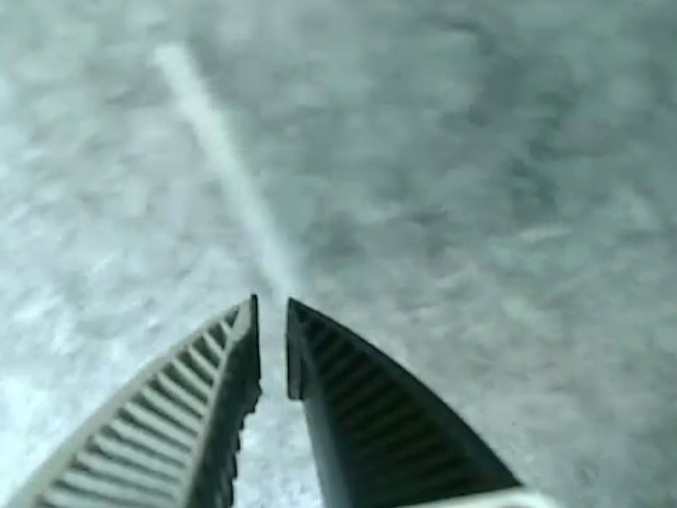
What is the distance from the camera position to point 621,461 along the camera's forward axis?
0.133 metres

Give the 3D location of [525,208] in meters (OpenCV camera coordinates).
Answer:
(0.034, -0.008, 0.119)

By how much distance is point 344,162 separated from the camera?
11.8cm

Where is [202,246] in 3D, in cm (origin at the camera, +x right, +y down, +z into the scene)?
(-2.7, -0.1, 12.7)

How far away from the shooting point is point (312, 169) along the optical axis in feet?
0.392

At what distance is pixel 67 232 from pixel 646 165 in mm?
111

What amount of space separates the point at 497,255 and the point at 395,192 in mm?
23

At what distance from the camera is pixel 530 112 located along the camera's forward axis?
11.3cm

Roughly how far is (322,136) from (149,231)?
0.040 meters

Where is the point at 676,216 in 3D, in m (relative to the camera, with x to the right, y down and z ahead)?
(0.061, -0.007, 0.117)

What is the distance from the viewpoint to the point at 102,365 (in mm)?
139

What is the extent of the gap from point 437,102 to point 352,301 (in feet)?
0.136

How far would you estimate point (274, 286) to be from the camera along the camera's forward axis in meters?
0.128

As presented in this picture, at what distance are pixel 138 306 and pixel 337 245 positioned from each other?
0.145ft

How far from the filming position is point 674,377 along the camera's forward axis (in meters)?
0.127

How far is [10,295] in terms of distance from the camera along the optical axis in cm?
13.6

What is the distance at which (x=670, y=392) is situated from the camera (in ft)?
0.419

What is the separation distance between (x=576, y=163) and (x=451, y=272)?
3.0 centimetres
